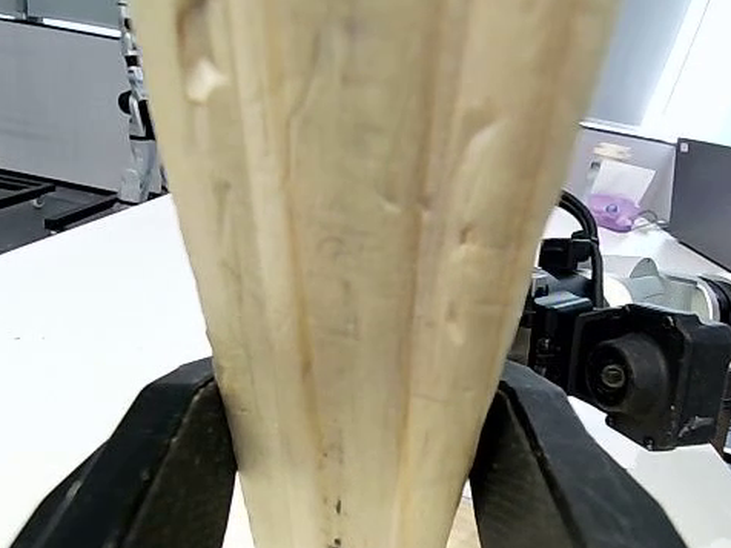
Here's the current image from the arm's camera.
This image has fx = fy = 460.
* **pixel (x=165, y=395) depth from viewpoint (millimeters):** 68
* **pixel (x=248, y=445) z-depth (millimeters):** 74
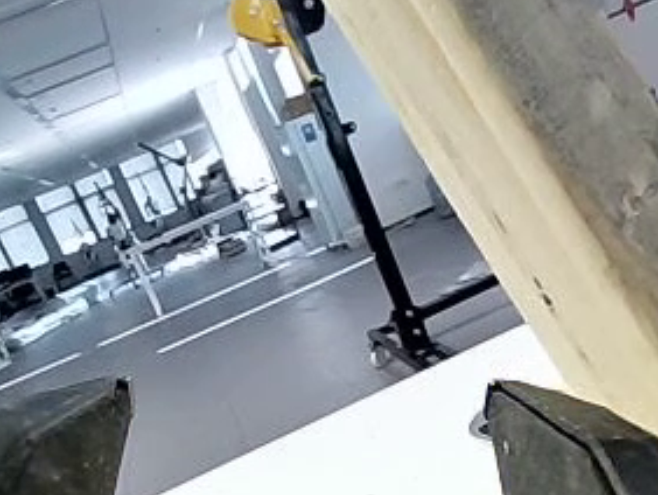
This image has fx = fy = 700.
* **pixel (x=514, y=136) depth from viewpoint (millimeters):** 91
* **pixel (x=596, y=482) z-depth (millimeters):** 65
